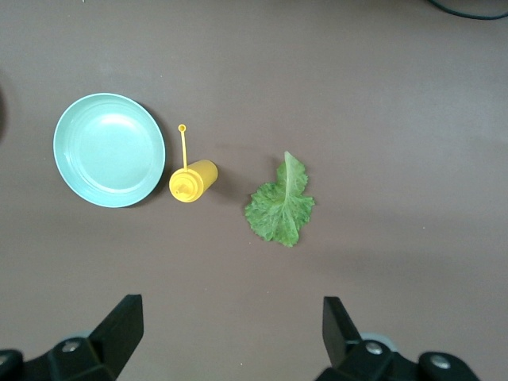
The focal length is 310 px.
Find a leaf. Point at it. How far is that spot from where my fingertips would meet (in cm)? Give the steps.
Where the fingertips would meet: at (235, 303), depth ~ 16.4 cm
Leaf: at (278, 210), depth ~ 54.9 cm
Forward = object depth - fingertip depth = 54.9 - 16.4 = 38.5 cm
Right of the fingertips ~ 5.0 cm
Down from the fingertips ~ -2.6 cm
Straight-line distance = sqrt(forward**2 + right**2 + down**2) = sqrt(38.5**2 + 5.0**2 + (-2.6)**2) = 38.9 cm
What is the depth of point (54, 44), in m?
0.528
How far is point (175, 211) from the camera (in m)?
0.576
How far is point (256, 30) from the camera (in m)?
0.512
